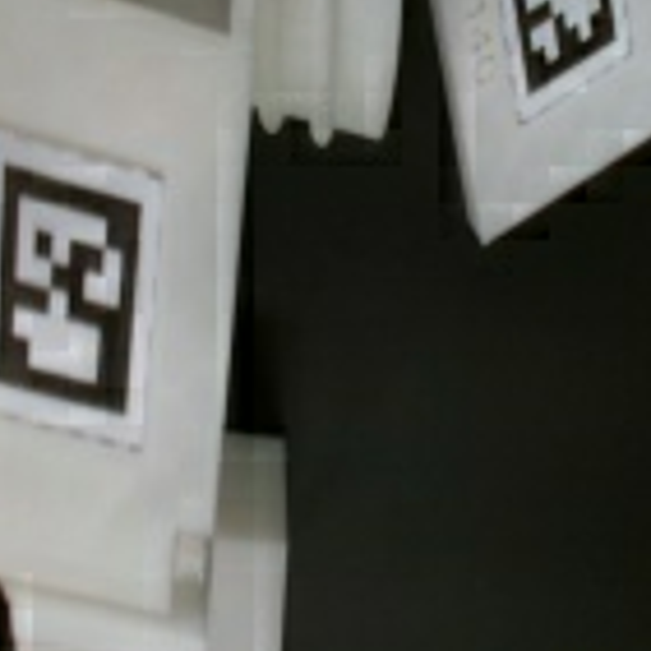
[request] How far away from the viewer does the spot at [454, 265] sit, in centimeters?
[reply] The spot at [454, 265] sits about 17.5 centimeters away.
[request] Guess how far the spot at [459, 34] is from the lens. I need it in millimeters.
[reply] It's roughly 153 millimeters from the lens.
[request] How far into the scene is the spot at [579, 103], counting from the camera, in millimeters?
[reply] I'd estimate 158 millimeters.
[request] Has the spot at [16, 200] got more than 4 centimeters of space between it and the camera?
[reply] yes
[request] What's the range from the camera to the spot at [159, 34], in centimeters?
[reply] 10.5 centimeters.
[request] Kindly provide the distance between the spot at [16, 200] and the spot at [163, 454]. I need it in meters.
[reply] It's about 0.031 meters.
